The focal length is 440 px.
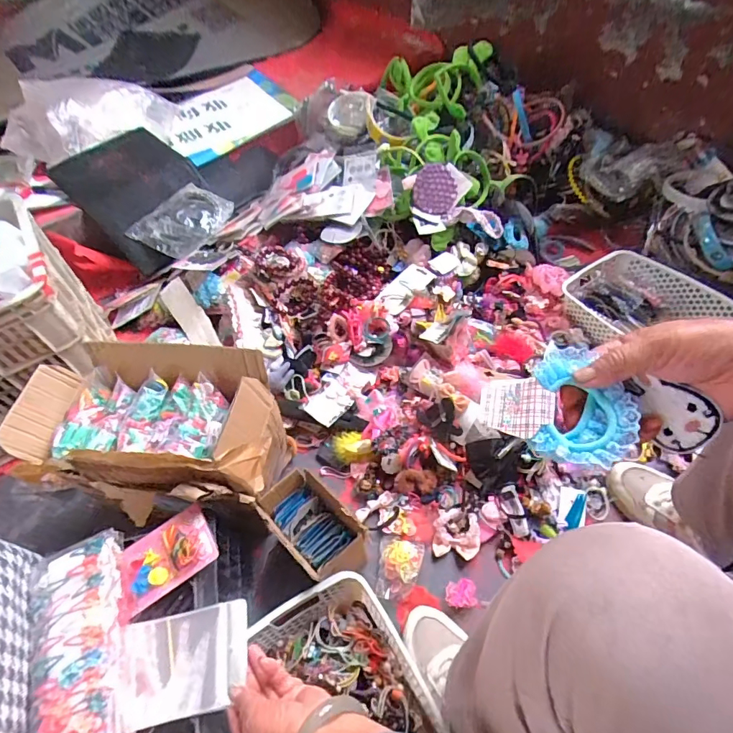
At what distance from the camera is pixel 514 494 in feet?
2.28

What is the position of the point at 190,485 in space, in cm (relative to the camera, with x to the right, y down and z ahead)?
(-21.3, 14.4, 53.8)

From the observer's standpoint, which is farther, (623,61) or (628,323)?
(623,61)

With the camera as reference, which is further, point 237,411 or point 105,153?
point 105,153

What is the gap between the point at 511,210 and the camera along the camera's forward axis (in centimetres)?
104.2

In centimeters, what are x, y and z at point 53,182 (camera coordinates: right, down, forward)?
(-79.2, -46.7, 112.1)

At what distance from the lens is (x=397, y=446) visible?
744 millimetres

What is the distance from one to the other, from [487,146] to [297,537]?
1.02 metres

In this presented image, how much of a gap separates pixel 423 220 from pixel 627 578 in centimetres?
85.8

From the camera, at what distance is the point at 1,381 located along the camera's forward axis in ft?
2.48

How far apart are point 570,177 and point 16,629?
1.31 metres

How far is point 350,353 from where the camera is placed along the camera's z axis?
87.4 cm

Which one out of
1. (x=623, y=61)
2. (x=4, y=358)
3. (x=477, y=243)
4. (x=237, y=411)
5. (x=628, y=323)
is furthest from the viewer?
(x=623, y=61)

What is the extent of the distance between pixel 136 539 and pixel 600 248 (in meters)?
1.17

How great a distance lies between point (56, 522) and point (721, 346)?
0.95 meters

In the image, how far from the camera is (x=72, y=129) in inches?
46.49

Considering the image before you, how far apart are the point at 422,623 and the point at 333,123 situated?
4.019 feet

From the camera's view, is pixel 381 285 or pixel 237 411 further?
pixel 381 285

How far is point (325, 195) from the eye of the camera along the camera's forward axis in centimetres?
105.1

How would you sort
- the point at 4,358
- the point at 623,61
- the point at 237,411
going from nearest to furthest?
the point at 237,411, the point at 4,358, the point at 623,61

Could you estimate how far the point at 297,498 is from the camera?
26.19 inches

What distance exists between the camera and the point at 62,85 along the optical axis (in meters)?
1.19

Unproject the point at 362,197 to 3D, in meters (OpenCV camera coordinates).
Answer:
(-0.009, -0.387, 1.017)
